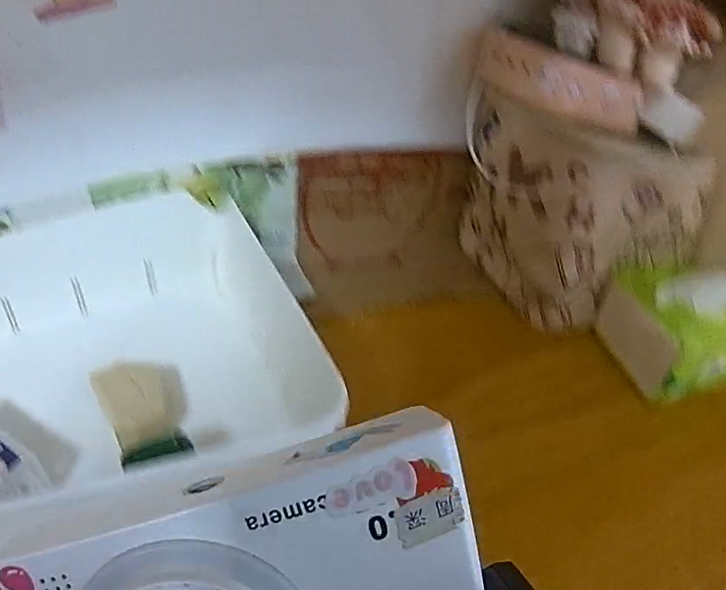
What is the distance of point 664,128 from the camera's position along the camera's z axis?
1.258ft

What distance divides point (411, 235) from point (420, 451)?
0.423 m

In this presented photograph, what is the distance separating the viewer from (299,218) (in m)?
0.437

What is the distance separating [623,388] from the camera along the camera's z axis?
1.254ft

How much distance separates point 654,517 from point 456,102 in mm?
350

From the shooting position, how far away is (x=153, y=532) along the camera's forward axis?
2.92 inches

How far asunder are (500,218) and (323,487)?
0.386 meters

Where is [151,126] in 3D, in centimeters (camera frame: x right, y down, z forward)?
(-14.1, -12.6, 34.3)

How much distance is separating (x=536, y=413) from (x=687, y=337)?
0.134 meters

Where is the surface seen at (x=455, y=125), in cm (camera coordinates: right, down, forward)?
(8.4, -15.0, 44.7)

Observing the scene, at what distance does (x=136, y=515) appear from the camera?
0.252 feet

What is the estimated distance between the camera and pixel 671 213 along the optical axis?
1.264 ft

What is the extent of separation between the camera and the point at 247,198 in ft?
1.318

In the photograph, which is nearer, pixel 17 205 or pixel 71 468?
pixel 71 468

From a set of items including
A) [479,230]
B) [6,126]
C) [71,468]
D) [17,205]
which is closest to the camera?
[71,468]

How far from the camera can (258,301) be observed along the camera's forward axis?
0.331 m

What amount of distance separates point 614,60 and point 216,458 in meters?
0.390

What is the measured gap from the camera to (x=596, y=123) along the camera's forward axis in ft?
1.150

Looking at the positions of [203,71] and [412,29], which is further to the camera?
[412,29]

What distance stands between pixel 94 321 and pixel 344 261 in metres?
0.216

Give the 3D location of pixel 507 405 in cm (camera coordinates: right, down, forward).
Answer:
(10.1, 7.1, 35.2)

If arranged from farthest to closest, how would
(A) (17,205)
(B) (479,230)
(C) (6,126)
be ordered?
(B) (479,230) > (A) (17,205) > (C) (6,126)

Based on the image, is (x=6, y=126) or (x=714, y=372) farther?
(x=714, y=372)
